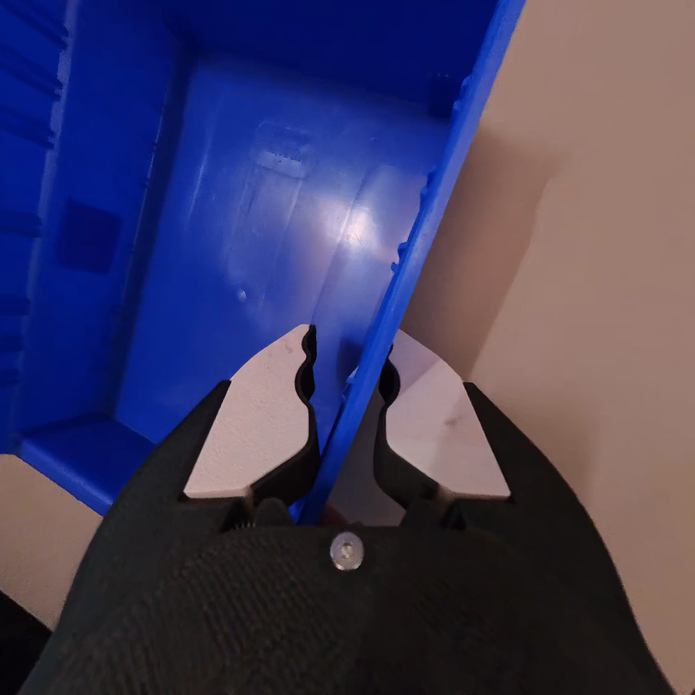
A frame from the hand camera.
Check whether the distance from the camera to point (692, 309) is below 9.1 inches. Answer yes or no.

yes

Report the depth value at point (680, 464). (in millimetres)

The camera is 143 millimetres from point (680, 464).

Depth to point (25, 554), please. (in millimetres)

That's 287 millimetres.

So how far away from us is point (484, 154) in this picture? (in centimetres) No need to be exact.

Maybe 15 centimetres.

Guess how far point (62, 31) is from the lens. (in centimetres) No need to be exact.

Depth: 14 centimetres.

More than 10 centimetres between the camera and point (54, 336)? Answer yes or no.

yes

